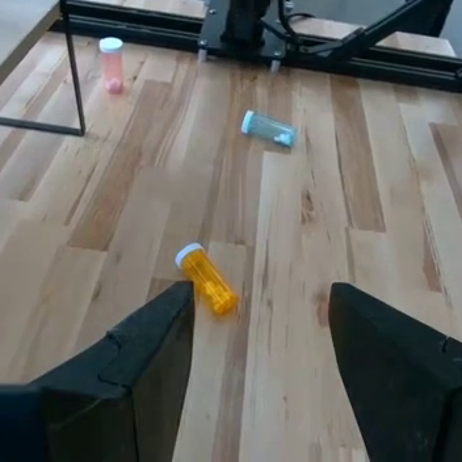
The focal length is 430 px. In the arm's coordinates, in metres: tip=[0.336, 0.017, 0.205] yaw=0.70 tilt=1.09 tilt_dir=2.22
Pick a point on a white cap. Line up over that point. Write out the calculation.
White cap: at (194, 246)
Spot straight below the gripper: below the picture
Offset right in the picture ≈ -0.024 m
Offset up in the picture ≈ 0.172 m
Picture right, in the arm's axes = (cos(yaw), sin(yaw)) = (cos(0.70), sin(0.70)) = (0.765, 0.644)
Picture up, in the arm's axes = (-sin(yaw), cos(yaw)) = (-0.644, 0.765)
Move = offset right · picture right + offset up · picture up = -0.024 · (0.765, 0.644) + 0.172 · (-0.644, 0.765) = (-0.129, 0.116) m
Target = tip + move = (0.336, 0.017) + (-0.129, 0.116) = (0.207, 0.133) m
Length of the move = √((-0.129)² + 0.116²) = 0.173 m
Lined up already (within 0.02 m)? 0.173 ≥ 0.02, so no
